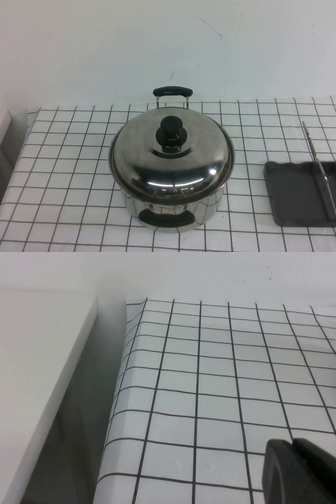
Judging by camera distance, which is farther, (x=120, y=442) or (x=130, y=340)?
(x=130, y=340)

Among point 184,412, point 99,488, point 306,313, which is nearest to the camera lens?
point 99,488

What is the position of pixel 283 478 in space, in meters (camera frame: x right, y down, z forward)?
(0.031, 0.025, 0.085)

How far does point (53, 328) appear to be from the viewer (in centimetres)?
47.6

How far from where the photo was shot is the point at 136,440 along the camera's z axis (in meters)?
0.319

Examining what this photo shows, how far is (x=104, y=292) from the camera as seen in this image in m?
0.561

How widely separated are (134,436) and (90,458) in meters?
0.513

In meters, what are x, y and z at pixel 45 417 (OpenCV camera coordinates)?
(-0.131, 0.039, 0.347)

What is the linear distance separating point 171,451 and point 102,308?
35.7 centimetres

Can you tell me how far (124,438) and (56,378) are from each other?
0.426 feet

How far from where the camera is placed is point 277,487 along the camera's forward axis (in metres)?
0.094

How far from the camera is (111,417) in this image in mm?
354

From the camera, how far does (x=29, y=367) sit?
401 millimetres

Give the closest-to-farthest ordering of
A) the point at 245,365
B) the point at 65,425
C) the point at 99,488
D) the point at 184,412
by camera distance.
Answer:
the point at 99,488
the point at 184,412
the point at 245,365
the point at 65,425

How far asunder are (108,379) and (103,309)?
0.513 feet

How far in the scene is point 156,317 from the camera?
51.3 cm

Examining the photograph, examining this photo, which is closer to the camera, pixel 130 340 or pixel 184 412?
pixel 184 412

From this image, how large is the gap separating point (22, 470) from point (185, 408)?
17.4cm

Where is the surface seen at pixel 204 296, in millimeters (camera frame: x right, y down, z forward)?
(66, -152, 557)

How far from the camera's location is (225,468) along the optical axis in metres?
0.297

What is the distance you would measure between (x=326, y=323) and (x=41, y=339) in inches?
17.37

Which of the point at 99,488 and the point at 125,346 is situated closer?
the point at 99,488

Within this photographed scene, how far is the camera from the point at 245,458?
30.8cm
